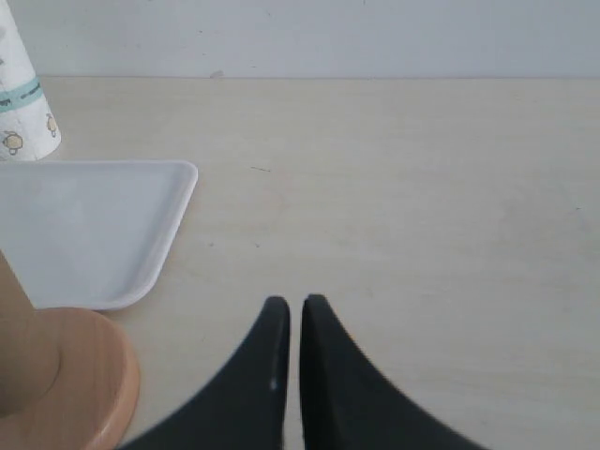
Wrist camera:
> closest to cam between the surface at (412, 382) and the surface at (389, 151)?
The surface at (412, 382)
> whats closer to the camera the surface at (117, 401) or the surface at (197, 191)
The surface at (117, 401)
> If you stretched a string from the surface at (117, 401) straight to the surface at (156, 45), how long would it be, in inches?
21.1 inches
> Do you think the surface at (156, 45) or the surface at (220, 272) is closer to the camera?
The surface at (220, 272)
> Taking depth into account, what's the distance between the surface at (389, 151) and the surface at (277, 225), in inches?
6.5 inches
